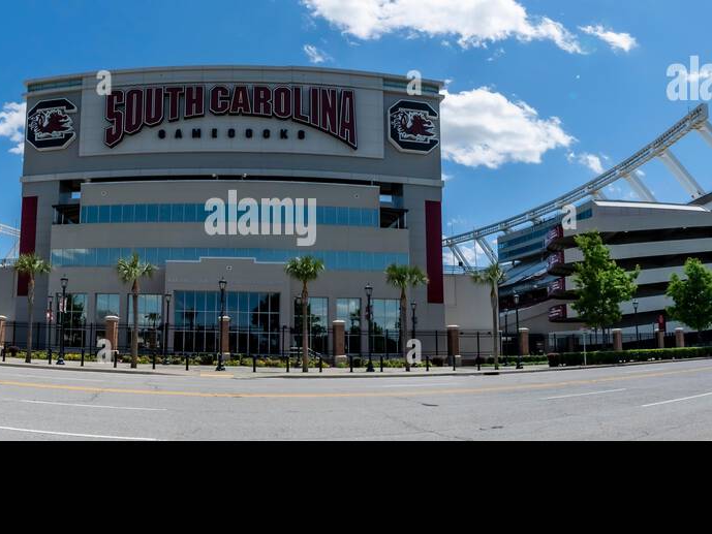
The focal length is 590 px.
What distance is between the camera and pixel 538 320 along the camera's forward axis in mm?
80643

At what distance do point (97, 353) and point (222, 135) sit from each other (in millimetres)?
26374

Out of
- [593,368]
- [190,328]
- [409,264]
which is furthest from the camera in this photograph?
[409,264]

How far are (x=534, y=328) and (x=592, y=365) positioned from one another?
125 ft

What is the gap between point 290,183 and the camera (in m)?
53.5

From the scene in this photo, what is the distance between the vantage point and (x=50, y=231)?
5378 cm

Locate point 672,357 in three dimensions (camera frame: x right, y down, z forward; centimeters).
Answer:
(2369, 695, 4956)

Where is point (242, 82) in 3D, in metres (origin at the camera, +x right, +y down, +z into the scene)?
(-11.38, -18.37, 57.15)

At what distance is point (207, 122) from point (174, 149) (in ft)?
14.1

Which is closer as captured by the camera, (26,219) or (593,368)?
(593,368)

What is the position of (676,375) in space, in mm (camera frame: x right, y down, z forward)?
(14047, 4855, 29029)

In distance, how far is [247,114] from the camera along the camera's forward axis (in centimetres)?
5662

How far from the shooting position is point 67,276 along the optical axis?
161 feet

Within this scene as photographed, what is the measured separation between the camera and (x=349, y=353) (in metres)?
44.5

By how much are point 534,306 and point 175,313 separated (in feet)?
169

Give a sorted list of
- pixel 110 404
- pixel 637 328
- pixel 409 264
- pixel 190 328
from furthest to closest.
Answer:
pixel 637 328
pixel 409 264
pixel 190 328
pixel 110 404

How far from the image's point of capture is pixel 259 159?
5630cm

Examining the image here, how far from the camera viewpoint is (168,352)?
44.0 meters

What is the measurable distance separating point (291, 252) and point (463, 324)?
19.7 metres

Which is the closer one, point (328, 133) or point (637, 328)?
point (328, 133)

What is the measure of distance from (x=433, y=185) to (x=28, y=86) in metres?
42.9

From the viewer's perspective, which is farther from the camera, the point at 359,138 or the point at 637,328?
the point at 637,328
